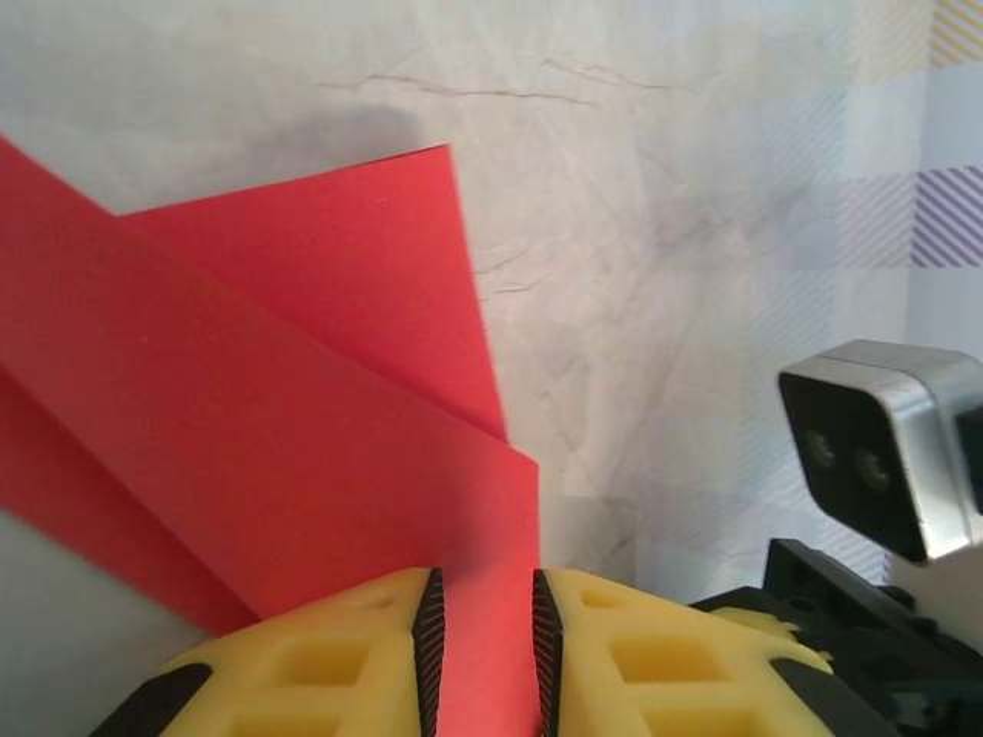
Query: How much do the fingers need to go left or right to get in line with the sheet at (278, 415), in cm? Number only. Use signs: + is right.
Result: -2.5
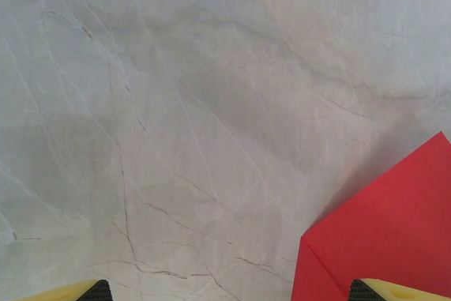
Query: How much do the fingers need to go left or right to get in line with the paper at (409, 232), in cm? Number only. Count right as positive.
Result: 9.6
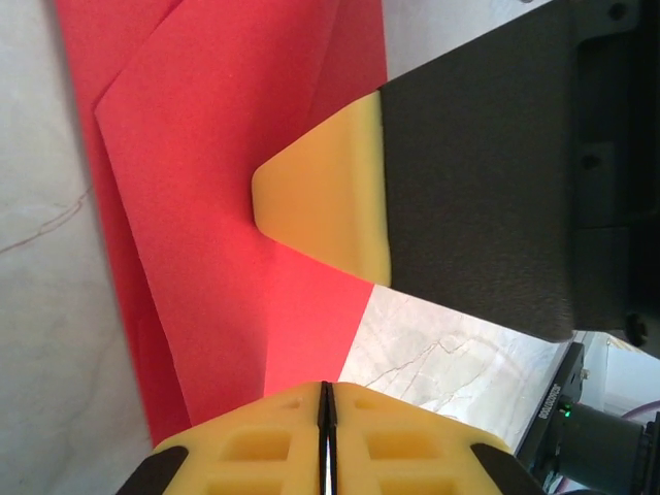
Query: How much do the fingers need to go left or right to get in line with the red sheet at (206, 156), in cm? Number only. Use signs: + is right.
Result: -2.6
